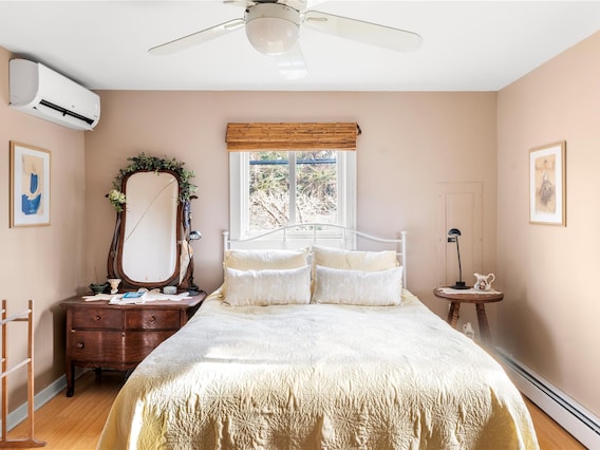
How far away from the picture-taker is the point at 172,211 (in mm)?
3743

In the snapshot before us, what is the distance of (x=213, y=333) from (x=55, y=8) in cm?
193

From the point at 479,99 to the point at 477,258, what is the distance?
4.66ft

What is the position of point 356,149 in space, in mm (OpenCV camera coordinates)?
(503, -671, 3843)

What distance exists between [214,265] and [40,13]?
2.22 m

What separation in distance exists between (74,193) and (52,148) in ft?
1.50

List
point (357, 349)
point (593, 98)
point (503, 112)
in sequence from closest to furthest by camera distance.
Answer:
point (357, 349), point (593, 98), point (503, 112)

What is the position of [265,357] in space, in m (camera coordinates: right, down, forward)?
(-0.16, 0.64, 2.08)

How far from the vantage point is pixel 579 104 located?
108 inches

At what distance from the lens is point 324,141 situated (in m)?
3.79

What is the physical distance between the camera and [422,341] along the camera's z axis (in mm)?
2294

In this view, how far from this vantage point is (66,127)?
11.6ft

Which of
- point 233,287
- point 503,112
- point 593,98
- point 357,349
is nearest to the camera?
point 357,349

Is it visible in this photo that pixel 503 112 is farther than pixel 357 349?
Yes

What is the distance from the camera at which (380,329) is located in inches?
99.9

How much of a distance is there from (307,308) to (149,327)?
4.04 ft

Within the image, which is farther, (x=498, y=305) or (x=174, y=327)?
(x=498, y=305)

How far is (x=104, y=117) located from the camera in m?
3.82

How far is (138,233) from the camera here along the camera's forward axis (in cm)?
373

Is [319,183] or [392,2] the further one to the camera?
[319,183]

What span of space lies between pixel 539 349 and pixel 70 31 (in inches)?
151

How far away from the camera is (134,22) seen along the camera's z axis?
2468mm

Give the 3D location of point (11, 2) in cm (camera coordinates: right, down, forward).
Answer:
(-148, -114, 223)
